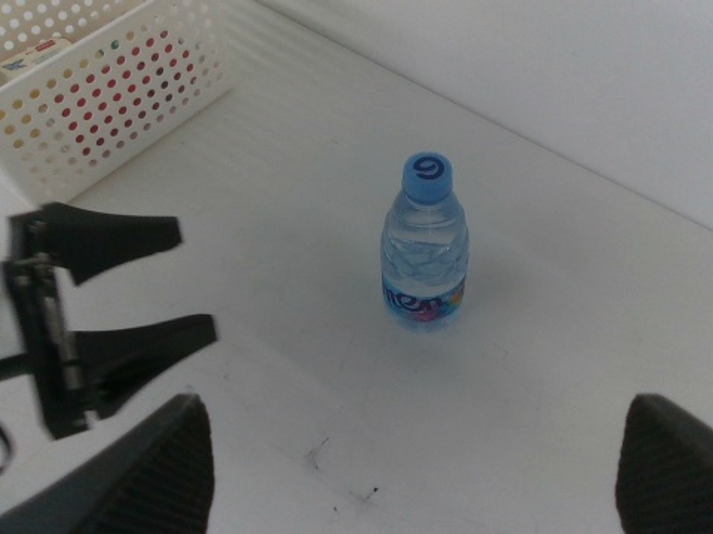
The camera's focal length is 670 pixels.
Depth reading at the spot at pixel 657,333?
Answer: Approx. 54.9 cm.
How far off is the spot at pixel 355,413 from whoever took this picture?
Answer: Approx. 52.0 cm.
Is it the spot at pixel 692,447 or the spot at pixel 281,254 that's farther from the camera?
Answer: The spot at pixel 281,254.
